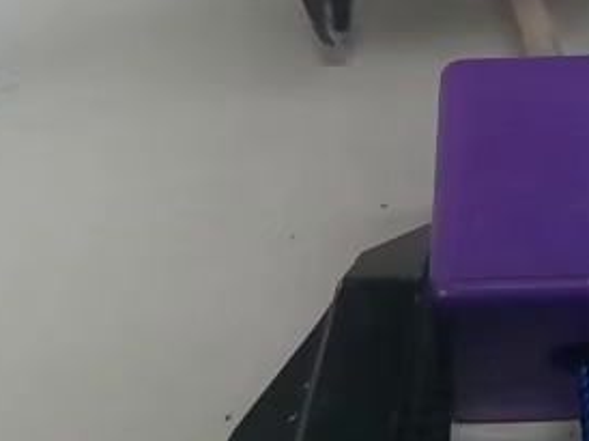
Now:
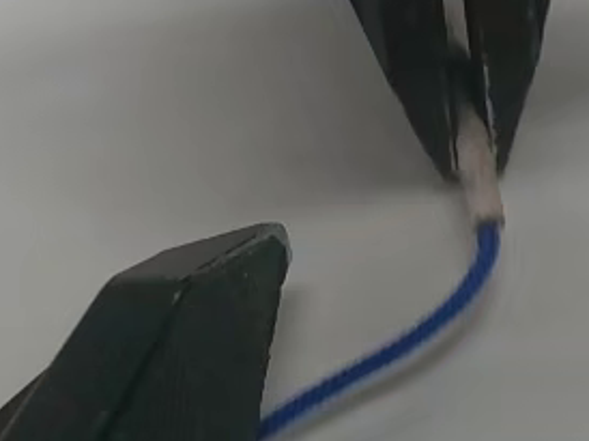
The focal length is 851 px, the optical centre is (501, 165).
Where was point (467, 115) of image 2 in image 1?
moved
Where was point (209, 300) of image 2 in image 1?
on the gripper
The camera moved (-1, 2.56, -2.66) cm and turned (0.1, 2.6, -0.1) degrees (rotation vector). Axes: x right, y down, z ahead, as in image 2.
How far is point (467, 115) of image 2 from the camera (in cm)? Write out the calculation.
Same point in image 1: it moved, so can't triangulate
Depth by eye ~ 11.8 cm
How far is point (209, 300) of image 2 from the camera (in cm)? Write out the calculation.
Same point in image 1: it moves with the camera, so can't triangulate
Depth by eye ~ 7.9 cm
